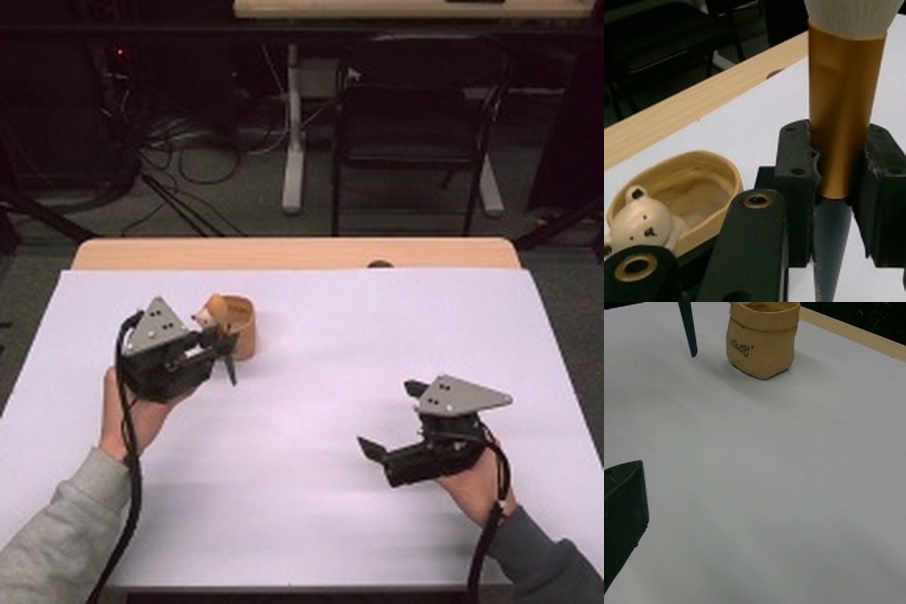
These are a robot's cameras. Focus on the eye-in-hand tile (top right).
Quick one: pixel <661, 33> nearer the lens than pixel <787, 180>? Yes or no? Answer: no
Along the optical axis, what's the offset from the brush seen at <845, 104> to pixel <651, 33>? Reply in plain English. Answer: How much farther pixel <651, 33> is than the brush seen at <845, 104> from the camera: 42.9 inches.
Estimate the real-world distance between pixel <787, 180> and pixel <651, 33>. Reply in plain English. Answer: The 3D distance between pixel <787, 180> and pixel <651, 33> comes to 47.5 inches.
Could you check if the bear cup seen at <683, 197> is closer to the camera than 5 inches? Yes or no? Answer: no
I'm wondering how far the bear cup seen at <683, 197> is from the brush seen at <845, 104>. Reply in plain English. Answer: Between the brush seen at <845, 104> and the bear cup seen at <683, 197>, the distance is 7.4 inches.
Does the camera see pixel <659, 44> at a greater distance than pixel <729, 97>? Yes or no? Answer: yes
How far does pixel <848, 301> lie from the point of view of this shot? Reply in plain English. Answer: Pixel <848, 301> is at a depth of 8.5 inches.
